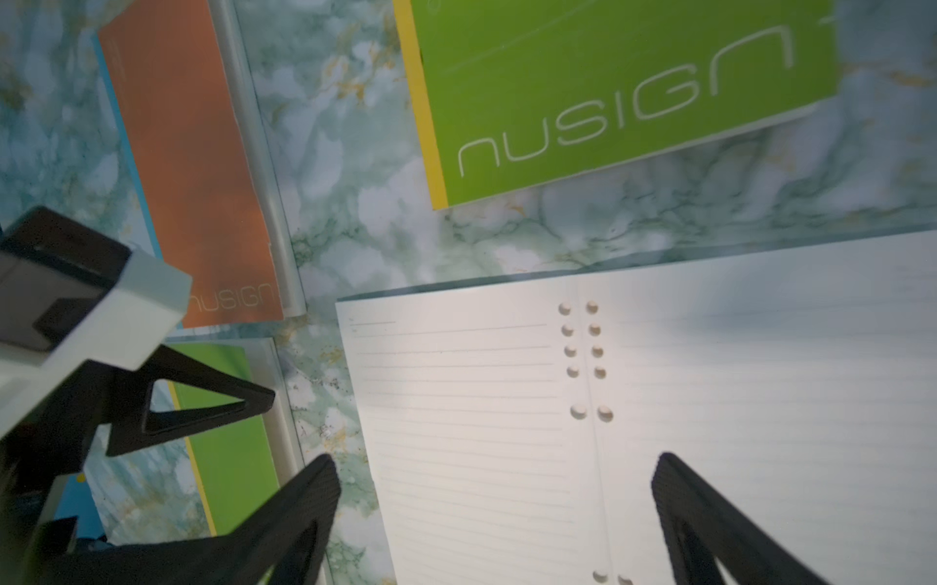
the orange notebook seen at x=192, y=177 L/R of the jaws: Left
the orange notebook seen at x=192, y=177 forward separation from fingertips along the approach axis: 16.5 cm
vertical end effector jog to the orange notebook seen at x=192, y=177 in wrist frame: 5.2 cm up
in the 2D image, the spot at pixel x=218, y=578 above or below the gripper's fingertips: Below
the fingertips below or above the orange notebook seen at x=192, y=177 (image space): Below
